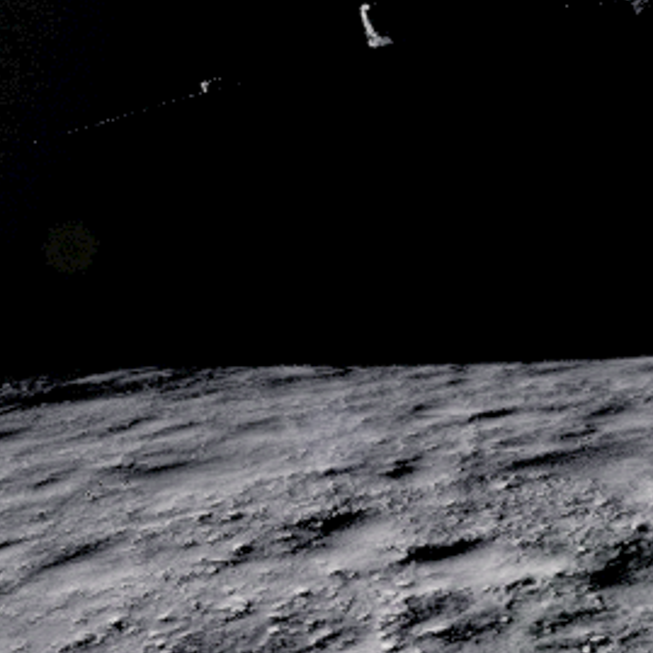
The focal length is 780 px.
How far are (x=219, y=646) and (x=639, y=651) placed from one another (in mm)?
2212

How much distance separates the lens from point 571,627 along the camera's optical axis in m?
4.50

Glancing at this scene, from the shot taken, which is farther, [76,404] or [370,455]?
[76,404]

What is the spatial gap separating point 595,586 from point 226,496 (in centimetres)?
367

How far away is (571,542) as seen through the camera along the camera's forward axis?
5.72m

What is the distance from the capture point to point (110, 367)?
16.2 metres

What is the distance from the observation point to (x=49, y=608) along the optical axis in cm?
535

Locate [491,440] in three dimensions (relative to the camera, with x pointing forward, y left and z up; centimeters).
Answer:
(862, -163, -123)

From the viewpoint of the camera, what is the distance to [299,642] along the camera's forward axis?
15.0 feet

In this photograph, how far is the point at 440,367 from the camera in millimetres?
12908

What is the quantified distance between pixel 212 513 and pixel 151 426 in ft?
14.0

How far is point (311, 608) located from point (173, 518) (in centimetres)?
249

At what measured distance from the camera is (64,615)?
520 centimetres

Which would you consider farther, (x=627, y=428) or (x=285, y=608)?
(x=627, y=428)

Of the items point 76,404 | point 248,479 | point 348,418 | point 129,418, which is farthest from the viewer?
point 76,404

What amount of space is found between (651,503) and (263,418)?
18.2 ft

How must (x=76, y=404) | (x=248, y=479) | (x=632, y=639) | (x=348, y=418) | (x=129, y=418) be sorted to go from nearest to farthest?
1. (x=632, y=639)
2. (x=248, y=479)
3. (x=348, y=418)
4. (x=129, y=418)
5. (x=76, y=404)

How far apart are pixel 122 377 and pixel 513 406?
8090 millimetres

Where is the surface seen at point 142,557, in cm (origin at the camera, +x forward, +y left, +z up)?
(618, 154, -192)

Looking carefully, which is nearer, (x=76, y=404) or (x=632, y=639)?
(x=632, y=639)

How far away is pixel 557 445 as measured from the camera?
8.20m

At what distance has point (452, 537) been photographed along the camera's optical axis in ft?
19.7

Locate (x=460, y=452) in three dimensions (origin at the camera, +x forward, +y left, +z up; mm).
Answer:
(8278, -1265, -1316)
